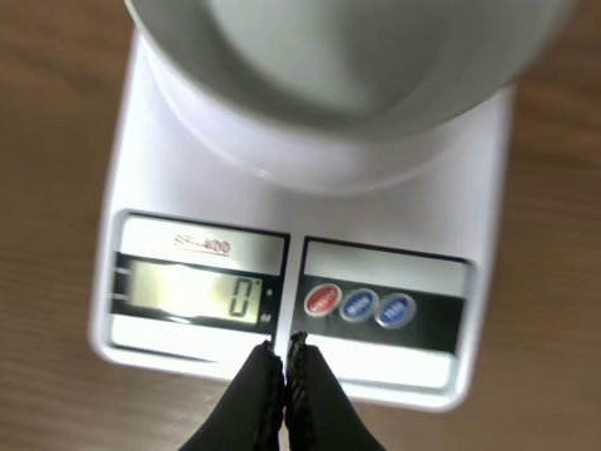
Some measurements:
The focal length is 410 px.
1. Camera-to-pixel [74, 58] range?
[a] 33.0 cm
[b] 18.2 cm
b
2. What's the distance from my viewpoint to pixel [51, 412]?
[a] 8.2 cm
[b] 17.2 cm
b
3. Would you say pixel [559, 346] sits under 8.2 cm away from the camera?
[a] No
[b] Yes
a
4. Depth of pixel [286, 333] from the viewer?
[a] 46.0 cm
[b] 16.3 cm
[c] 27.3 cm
b
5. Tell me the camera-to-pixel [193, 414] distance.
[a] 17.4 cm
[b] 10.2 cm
a
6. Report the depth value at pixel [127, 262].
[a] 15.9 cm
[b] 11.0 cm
a
